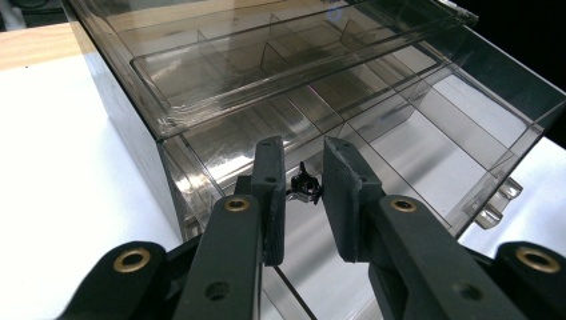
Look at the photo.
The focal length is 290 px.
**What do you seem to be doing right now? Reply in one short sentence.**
I seem to be picking up or placing a tiny dark object at a clear plastic organizer.

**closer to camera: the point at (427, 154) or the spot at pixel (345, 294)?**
the spot at pixel (345, 294)

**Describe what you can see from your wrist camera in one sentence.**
Two dark gripper fingers are closed in around a tiny dark object, in front of a see-through, smoky plastic container with divided compartments on a white surface.

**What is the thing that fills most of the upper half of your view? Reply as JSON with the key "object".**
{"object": "transparent smoky plastic container with compartments"}

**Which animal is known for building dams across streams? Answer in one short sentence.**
Beavers are known for building dams across streams.

